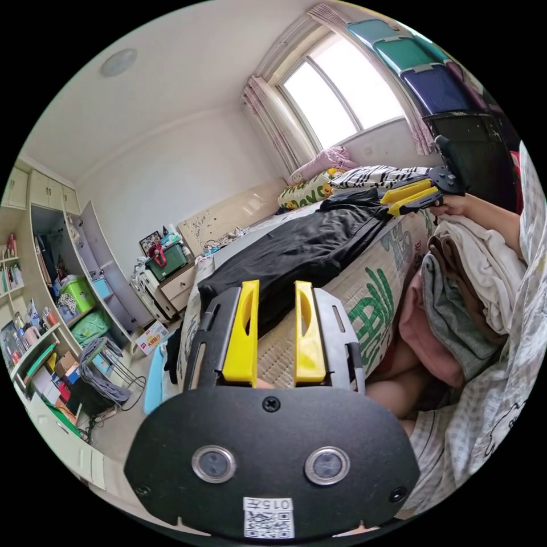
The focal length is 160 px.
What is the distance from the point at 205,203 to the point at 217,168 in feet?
3.104

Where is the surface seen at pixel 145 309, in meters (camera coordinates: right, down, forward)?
(-3.012, 0.702, 2.975)

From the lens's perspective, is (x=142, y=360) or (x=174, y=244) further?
(x=174, y=244)

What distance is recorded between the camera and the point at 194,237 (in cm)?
329.0

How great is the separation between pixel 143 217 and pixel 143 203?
35.8 centimetres

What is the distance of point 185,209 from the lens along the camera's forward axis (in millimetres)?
3149

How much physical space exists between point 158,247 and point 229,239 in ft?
4.934

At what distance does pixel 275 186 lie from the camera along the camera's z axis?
3.807m

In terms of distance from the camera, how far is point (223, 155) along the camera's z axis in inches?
124.90

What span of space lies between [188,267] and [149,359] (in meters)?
1.814

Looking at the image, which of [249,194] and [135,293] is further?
[249,194]

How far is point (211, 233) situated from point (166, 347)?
9.378 feet

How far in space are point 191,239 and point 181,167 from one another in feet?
5.960

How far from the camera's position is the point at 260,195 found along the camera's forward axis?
3.717 m

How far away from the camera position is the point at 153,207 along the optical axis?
2819 mm

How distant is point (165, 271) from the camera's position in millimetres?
2821

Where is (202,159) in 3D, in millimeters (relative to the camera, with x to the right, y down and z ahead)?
(-1751, -2880, 3010)

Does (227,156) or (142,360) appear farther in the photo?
(227,156)

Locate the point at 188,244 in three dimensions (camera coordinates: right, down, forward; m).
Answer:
(-1.945, -0.768, 3.253)

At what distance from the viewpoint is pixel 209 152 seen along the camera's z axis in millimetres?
3018

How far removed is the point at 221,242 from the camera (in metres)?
2.997
